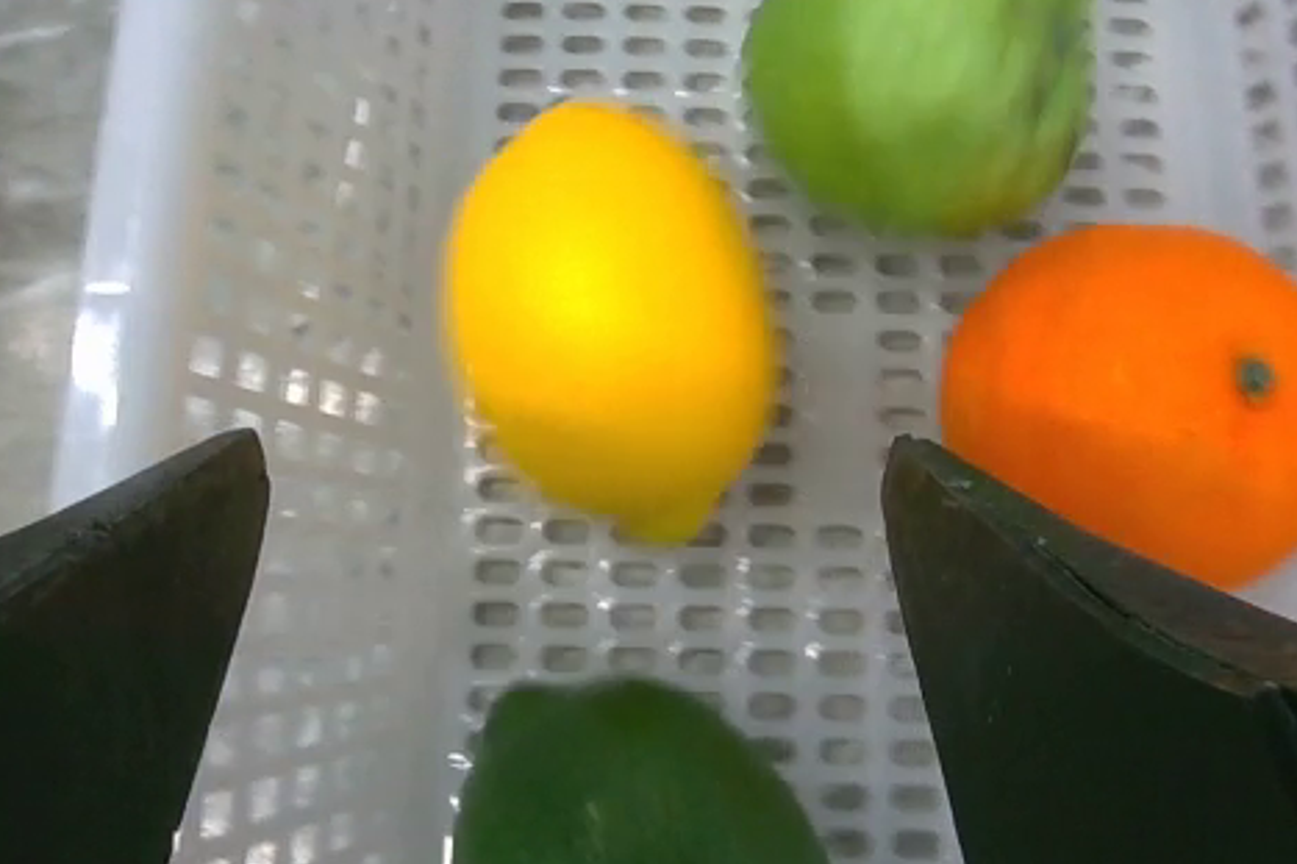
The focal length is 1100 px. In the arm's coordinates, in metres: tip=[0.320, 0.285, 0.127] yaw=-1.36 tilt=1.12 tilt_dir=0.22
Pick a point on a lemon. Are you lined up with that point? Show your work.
Lemon: at (609, 315)
Where the gripper would land if lowered vertically: (588, 500)
Gap right in the picture ≈ 0.004 m
Gap up in the picture ≈ 0.029 m
Picture right, in the arm's axes = (cos(yaw), sin(yaw)) = (cos(-1.36), sin(-1.36)) = (0.209, -0.978)
Picture up, in the arm's axes = (-sin(yaw), cos(yaw)) = (0.978, 0.209)
Move = gap right × picture right + gap up × picture up = 0.004 × (0.209, -0.978) + 0.029 × (0.978, 0.209) = (0.029, 0.002) m
Target = tip + move = (0.320, 0.285) + (0.029, 0.002) = (0.349, 0.287) m
Length of the move = √(0.029² + 0.002²) = 0.029 m
Lined up (within 0.02 m)? 0.029 ≥ 0.02, so no
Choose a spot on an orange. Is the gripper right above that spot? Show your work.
Orange: at (1148, 398)
Where the gripper would land if lowered vertically: (588, 500)
Gap right in the picture ≈ 0.102 m
Gap up in the picture ≈ 0.018 m
Picture right, in the arm's axes = (cos(yaw), sin(yaw)) = (cos(-1.36), sin(-1.36)) = (0.209, -0.978)
Picture up, in the arm's axes = (-sin(yaw), cos(yaw)) = (0.978, 0.209)
Move = gap right × picture right + gap up × picture up = 0.102 × (0.209, -0.978) + 0.018 × (0.978, 0.209) = (0.039, -0.096) m
Target = tip + move = (0.320, 0.285) + (0.039, -0.096) = (0.359, 0.189) m
Length of the move = √(0.039² + (-0.096)²) = 0.104 m
Lined up (within 0.02 m)? 0.104 ≥ 0.02, so no
